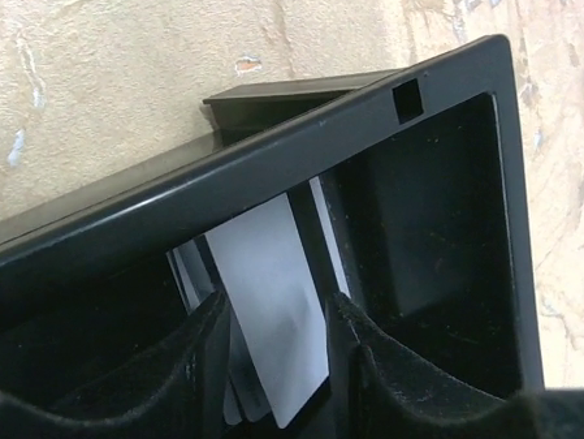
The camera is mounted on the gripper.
[request] Range to point [513, 177]? Measure in centimetres. No need to be exact.
[reply] 12 centimeters
[request] Has point [219, 218] got more than 10 centimeters of space between it and the camera? True or false?
[reply] false
[request] Between point [315, 347] and point [87, 236], how far is it? Measure in centimetres. No need to be exact.
[reply] 12 centimeters
[request] From this vantage point, how far off is point [87, 236]? Measure in centimetres. No need to be exact.
[reply] 7 centimeters
[request] Please report the distance between the lens and point [89, 358]. Measure in centimetres. No need to be exact.
[reply] 14 centimeters
[request] Give me the range from the camera to point [289, 102]. Measure in centimetres. No need to be exact.
[reply] 12 centimeters
[request] If you measured from the camera, would point [83, 220] or point [315, 347] be closer?
[reply] point [83, 220]
[request] Give me the direct distance from point [89, 358] to point [513, 177]. Measure in centimetres. No need to be exact.
[reply] 12 centimeters
